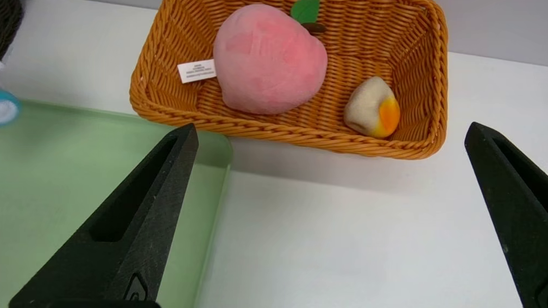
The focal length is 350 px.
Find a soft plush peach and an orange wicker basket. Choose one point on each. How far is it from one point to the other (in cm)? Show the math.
Soft plush peach: at (269, 55), depth ≈ 33.6 cm
Orange wicker basket: at (385, 36), depth ≈ 41.8 cm
Gap in the image plane ≈ 13.8 cm
Depth gap = 41.8 - 33.6 = 8.2 cm
Total distance = √(gap in the image plane² + depth gap²) = √(13.8² + 8.2²) = 16.1 cm
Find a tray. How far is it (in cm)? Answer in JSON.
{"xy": [37, 169], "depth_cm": 38.4}
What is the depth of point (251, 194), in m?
0.385
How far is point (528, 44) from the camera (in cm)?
44.0
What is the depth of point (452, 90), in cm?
45.0
